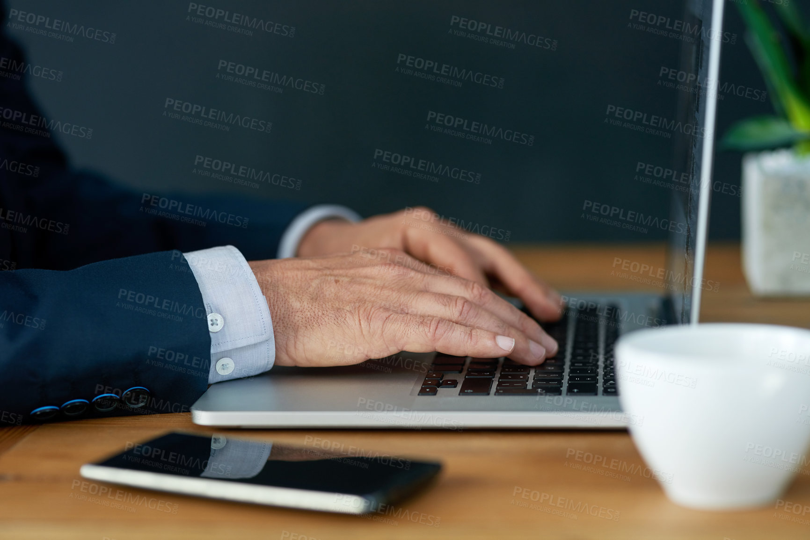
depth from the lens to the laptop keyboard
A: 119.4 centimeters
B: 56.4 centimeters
B
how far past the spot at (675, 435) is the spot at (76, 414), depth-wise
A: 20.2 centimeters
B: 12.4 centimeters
B
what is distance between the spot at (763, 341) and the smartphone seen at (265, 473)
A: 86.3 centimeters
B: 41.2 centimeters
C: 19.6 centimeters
C
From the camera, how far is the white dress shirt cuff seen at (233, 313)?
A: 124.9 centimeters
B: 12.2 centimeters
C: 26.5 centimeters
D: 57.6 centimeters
D
